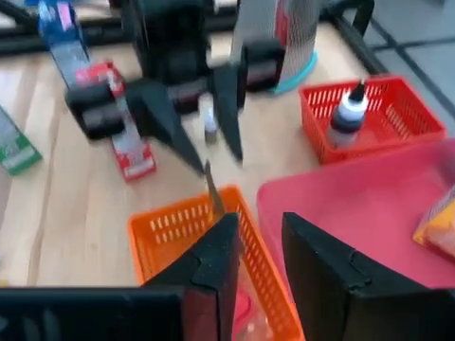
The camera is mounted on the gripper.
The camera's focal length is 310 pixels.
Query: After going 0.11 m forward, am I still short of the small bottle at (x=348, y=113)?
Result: Yes
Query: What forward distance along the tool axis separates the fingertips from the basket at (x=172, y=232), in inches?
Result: Approximately 7.1 in
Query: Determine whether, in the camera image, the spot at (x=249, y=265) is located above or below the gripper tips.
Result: Below
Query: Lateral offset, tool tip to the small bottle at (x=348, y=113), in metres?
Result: Right by 0.115 m
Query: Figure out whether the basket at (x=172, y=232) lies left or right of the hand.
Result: Left
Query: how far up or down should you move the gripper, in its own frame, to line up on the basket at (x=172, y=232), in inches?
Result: Down by 4.6 in
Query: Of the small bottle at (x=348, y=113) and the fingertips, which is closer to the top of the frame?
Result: The small bottle at (x=348, y=113)
